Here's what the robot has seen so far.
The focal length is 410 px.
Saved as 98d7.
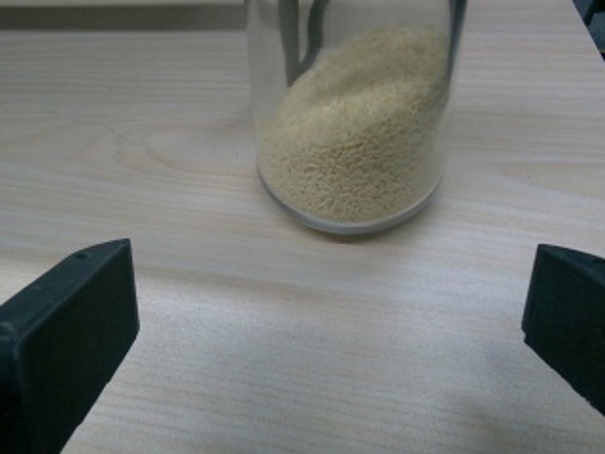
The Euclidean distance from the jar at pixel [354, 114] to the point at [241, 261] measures 92 mm.
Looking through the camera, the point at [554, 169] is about 238 mm away.
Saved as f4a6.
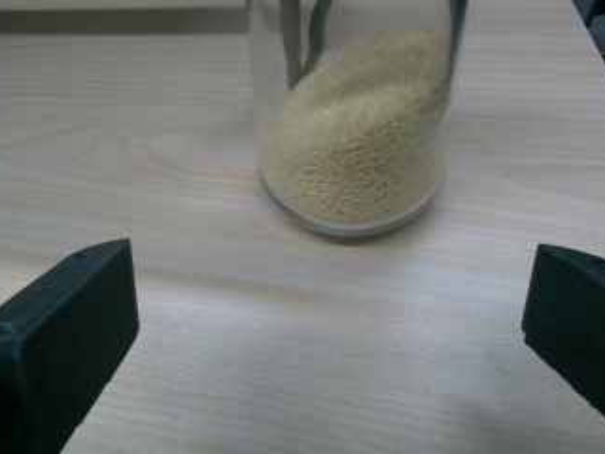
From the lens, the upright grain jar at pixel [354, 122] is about 172 mm away.
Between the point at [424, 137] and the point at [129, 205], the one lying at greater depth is the point at [129, 205].
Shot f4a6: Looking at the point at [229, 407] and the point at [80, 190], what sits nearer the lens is the point at [229, 407].
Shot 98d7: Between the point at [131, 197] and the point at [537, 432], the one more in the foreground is the point at [537, 432].
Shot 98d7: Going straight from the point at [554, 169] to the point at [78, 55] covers 383 mm.
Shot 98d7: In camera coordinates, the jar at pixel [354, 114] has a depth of 170 mm.
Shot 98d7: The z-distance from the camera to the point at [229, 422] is 160 mm.
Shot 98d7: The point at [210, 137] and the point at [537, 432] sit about 235 mm from each other.
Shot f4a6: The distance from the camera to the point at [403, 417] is 159 mm.
